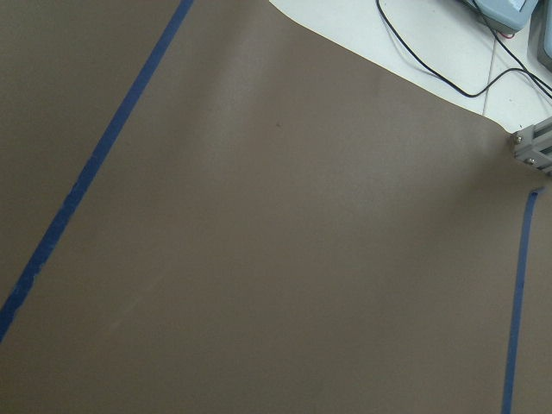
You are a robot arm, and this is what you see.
Could you work out the distance between point (273,72) and point (240,50)? Report lengths in m.
=> ~0.033 metres
Depth reading at point (240,50)? Report lengths in m.
=> ~0.340 metres
the depth at point (231,78)? Report lengths in m.
=> ~0.331 metres
Nearer to camera: point (24,291), or point (273,72)?
=> point (24,291)
Tell me how far into the scene point (34,222) sits, measured from the camera. Report lengths in m.
=> ~0.260 metres
How far is point (373,73) from where the picture was taken? Report lengths in m.
=> ~0.376 metres
